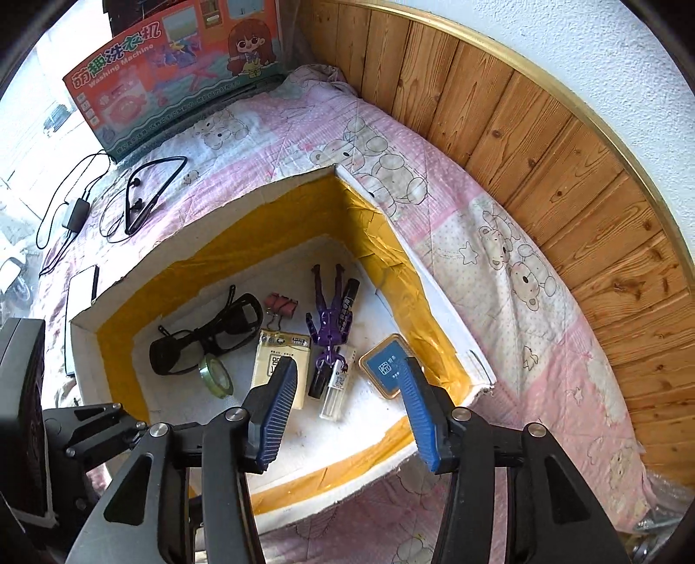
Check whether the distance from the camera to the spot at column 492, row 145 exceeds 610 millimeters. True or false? False
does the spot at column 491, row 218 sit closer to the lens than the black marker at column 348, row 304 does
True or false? False
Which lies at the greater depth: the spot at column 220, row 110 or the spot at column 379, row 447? The spot at column 220, row 110
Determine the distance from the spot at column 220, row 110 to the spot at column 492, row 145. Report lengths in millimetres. 514 millimeters
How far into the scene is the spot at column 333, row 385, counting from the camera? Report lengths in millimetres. 257 millimeters
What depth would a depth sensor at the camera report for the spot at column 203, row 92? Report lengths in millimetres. 411 millimeters
